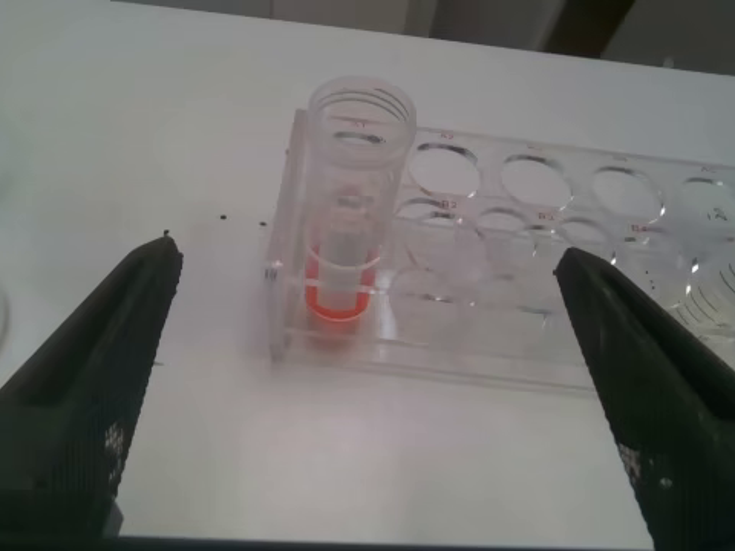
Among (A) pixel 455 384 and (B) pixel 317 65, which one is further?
(B) pixel 317 65

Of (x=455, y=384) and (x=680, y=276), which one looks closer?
(x=680, y=276)

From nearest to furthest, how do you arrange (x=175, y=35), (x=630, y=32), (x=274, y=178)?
(x=274, y=178) → (x=175, y=35) → (x=630, y=32)

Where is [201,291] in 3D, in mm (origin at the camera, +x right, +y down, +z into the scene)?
(-79, 8, 229)

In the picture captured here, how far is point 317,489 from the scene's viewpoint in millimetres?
194

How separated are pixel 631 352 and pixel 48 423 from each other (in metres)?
0.100

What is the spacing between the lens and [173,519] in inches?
7.09

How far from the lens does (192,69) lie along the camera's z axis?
11.91 inches

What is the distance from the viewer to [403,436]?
0.688ft

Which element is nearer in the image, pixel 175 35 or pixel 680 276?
pixel 680 276

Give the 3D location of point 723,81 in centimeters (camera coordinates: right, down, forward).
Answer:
(25.0, -13.6, 37.0)

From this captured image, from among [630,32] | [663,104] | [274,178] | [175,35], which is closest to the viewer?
[274,178]

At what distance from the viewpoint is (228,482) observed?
0.624 ft

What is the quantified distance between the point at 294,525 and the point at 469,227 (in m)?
0.133

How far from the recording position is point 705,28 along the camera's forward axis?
128.9 cm

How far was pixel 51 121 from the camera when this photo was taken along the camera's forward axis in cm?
26.7

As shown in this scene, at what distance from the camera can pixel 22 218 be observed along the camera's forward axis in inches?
9.21

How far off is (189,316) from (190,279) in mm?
19

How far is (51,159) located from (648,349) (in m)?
0.284

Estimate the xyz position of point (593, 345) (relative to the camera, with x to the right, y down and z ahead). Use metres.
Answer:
(0.048, 0.015, 0.110)

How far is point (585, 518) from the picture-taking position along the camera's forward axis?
204 millimetres

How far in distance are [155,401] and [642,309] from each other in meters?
0.180

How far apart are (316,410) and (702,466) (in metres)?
0.153
